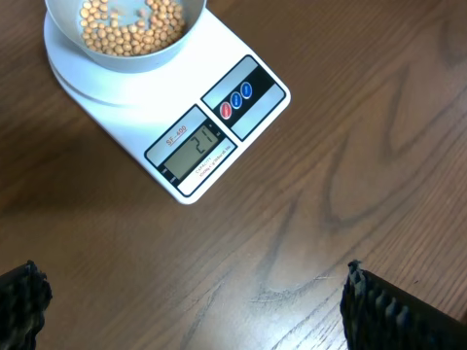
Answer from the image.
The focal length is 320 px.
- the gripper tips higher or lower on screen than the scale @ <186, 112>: lower
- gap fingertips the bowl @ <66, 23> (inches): 9.1
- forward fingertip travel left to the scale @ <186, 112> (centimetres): 20.9
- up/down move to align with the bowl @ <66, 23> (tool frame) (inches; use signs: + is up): 2.8
